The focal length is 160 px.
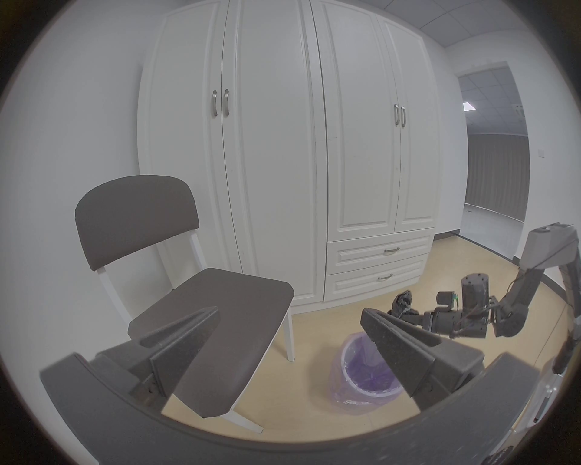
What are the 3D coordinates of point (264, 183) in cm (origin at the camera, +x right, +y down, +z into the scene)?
(-10.1, -19.2, 58.8)

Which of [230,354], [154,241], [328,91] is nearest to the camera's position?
[230,354]

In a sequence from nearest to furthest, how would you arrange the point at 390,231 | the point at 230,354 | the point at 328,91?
the point at 230,354 < the point at 328,91 < the point at 390,231

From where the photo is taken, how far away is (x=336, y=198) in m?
0.650

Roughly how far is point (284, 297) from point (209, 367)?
0.810ft

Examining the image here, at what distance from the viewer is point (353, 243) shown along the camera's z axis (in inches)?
29.02

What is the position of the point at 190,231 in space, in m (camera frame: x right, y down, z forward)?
(-0.366, -0.005, 0.521)

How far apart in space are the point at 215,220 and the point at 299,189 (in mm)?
366

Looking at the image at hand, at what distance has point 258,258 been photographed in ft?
2.262

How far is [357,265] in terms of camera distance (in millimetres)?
788

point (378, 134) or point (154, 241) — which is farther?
point (378, 134)

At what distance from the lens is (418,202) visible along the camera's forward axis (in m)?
0.724

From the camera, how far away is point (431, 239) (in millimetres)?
829

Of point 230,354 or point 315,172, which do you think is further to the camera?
point 315,172

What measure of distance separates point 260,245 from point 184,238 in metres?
0.341

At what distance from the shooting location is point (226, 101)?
455 mm

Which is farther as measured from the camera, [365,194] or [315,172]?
[365,194]

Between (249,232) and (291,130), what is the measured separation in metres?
0.437

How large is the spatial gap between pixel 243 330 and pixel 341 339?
23.58 inches

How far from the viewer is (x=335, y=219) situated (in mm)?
682

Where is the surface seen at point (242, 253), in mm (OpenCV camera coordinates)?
(-210, 91, 670)

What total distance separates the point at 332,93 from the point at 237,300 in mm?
824

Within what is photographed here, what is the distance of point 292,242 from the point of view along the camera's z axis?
0.687 metres
